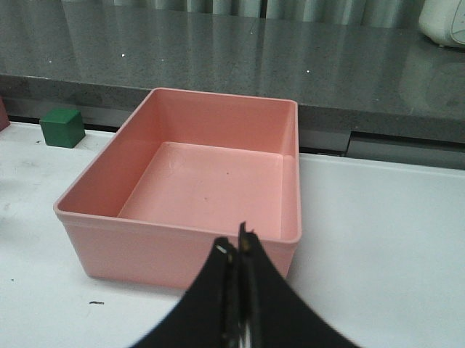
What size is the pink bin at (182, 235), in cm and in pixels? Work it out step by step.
Actual size ≈ 23.8 cm
Edge pixels: (76, 179), (301, 200)
Size in the image = √((301 − 76)² + (200 − 179)²) = 226 px
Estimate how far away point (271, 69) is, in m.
0.730
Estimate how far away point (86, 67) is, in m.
0.681
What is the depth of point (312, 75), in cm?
71.2
